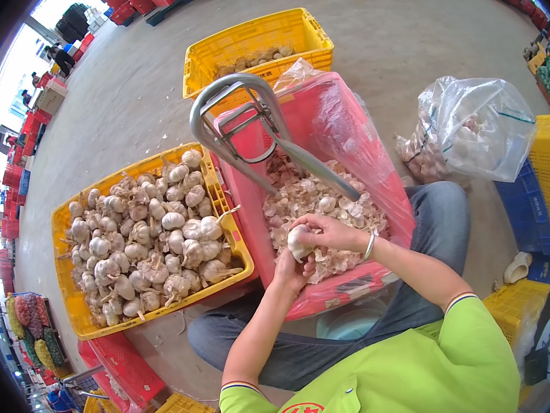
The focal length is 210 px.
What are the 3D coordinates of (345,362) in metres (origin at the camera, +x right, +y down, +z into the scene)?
(0.129, 0.298, 0.306)

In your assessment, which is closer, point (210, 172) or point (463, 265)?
point (463, 265)

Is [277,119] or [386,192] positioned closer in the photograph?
[277,119]

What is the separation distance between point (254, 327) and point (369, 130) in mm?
540

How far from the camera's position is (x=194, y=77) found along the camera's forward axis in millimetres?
742

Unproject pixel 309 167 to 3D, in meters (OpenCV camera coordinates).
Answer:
(0.050, -0.058, 0.305)

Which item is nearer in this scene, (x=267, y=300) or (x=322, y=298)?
(x=267, y=300)

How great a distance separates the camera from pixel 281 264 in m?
0.379

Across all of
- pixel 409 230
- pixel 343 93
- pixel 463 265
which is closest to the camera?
pixel 463 265

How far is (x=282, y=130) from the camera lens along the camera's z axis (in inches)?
15.83

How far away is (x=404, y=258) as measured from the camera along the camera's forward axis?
11.79 inches

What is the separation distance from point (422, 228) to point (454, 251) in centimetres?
8.4

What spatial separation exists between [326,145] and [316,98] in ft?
0.516

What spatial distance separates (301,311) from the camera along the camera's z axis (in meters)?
0.469

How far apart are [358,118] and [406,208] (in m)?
0.275

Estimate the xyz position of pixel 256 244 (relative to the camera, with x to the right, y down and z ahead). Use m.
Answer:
(-0.047, 0.095, 0.533)

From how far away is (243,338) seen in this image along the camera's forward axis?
0.330 meters

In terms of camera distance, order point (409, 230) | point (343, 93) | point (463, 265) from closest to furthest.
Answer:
point (463, 265) → point (409, 230) → point (343, 93)

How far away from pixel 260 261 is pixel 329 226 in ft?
0.718

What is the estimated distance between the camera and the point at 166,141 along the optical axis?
107.8 cm

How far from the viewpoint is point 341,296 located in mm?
458

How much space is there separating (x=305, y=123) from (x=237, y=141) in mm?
243

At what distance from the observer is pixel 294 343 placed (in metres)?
0.412
